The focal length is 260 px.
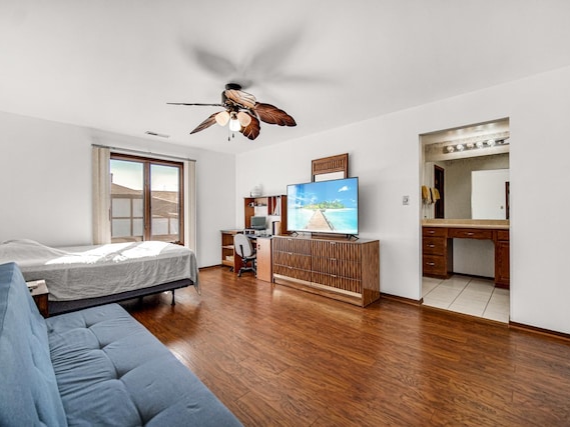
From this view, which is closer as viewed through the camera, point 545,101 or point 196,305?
point 545,101

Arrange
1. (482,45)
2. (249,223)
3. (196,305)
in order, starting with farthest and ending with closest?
(249,223) → (196,305) → (482,45)

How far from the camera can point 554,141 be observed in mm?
2507

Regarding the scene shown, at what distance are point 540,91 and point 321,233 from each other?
2.98 meters

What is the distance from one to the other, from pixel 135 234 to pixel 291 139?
3.38 m

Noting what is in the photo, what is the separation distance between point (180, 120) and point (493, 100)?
3950mm

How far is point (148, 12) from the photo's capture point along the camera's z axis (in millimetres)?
1781

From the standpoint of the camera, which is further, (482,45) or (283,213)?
(283,213)

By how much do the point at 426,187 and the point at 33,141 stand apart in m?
6.41

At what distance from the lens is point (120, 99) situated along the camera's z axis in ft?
10.4

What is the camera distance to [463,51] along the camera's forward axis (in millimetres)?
2216

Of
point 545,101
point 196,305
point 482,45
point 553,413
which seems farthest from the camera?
point 196,305

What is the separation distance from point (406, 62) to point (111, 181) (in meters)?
4.76

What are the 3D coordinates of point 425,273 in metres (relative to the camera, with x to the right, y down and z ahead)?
(2.60, 1.11, 4.82)

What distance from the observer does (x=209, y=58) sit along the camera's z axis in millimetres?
2304

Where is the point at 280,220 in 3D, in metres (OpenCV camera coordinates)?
(-0.07, 0.13, 4.88)

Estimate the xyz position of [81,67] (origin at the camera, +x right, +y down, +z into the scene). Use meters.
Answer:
(-1.89, -1.36, 2.46)

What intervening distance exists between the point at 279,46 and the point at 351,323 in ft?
9.16

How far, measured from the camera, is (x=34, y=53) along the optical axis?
7.37 feet

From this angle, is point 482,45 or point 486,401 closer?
point 486,401

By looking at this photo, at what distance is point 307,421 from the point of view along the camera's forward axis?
1552 mm

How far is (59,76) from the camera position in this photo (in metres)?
2.62

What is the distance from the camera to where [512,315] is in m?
2.73
